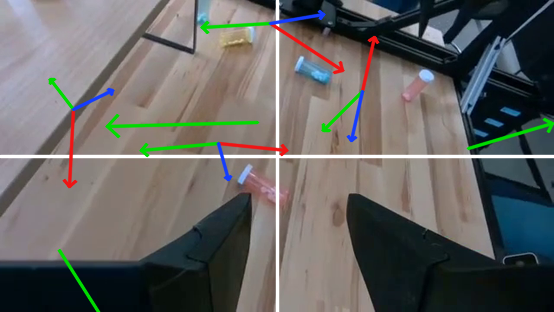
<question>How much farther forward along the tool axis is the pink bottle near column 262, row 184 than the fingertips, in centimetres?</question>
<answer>23.0 centimeters</answer>
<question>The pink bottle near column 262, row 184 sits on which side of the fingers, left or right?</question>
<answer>left</answer>
